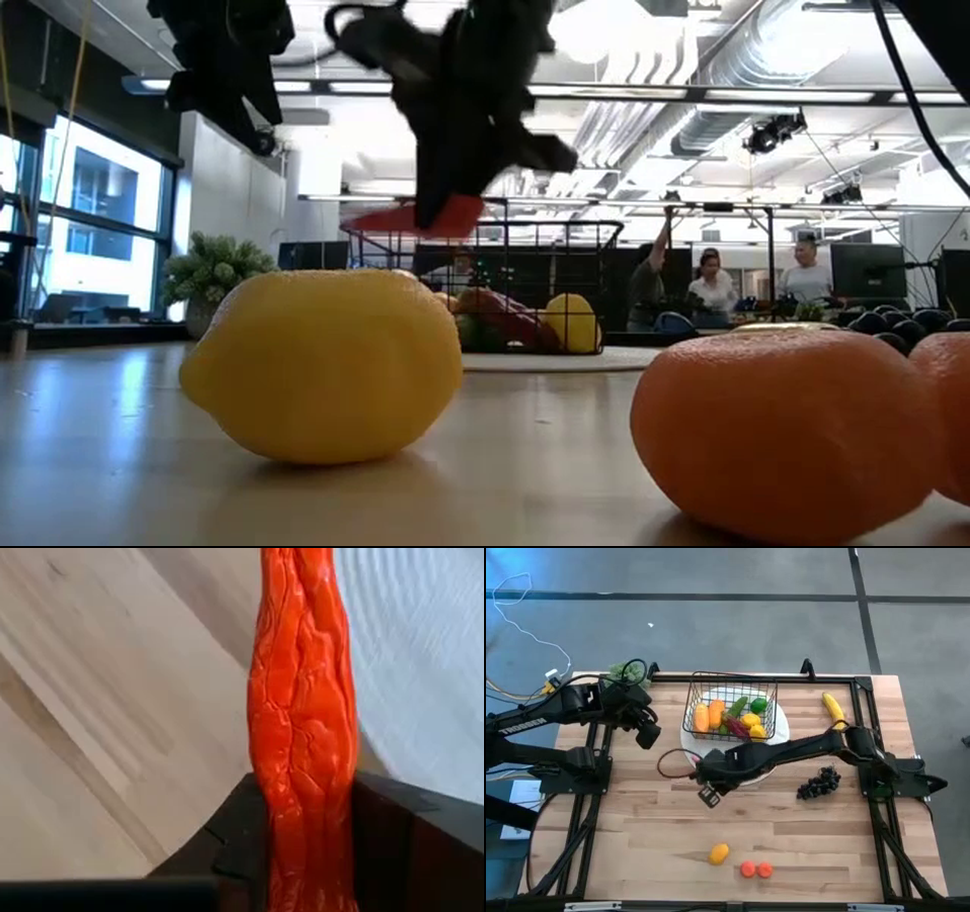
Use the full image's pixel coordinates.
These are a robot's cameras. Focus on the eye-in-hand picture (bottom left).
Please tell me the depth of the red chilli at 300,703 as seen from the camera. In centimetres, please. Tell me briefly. From where the picture was taken, the red chilli at 300,703 is about 8.7 centimetres away.
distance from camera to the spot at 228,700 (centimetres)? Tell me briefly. From where the picture was taken, the spot at 228,700 is about 20.1 centimetres away.
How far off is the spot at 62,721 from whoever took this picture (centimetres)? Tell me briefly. The distance from the camera to the spot at 62,721 is 21.9 centimetres.
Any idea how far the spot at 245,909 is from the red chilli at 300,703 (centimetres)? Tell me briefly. distance from the spot at 245,909 to the red chilli at 300,703 is roughly 4.9 centimetres
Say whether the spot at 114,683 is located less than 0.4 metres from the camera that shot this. Yes
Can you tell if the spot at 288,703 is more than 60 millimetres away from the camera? Yes
